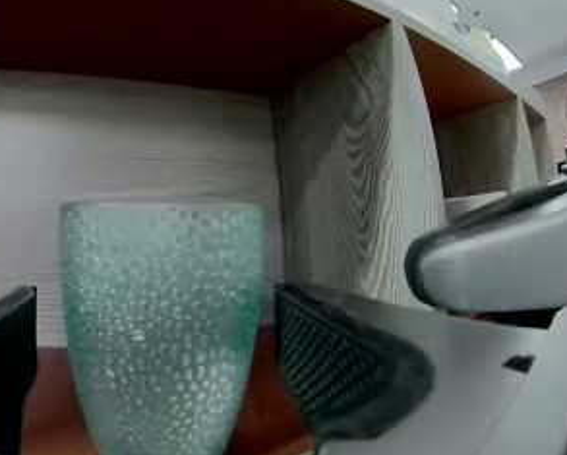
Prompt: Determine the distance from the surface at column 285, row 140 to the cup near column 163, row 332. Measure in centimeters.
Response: 21.7

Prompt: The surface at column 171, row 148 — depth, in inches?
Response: 8.1

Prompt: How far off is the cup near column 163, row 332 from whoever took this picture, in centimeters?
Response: 6.6

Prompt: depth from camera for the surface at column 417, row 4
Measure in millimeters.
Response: 509

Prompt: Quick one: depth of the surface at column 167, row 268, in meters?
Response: 0.066

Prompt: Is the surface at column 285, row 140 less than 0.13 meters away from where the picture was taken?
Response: no

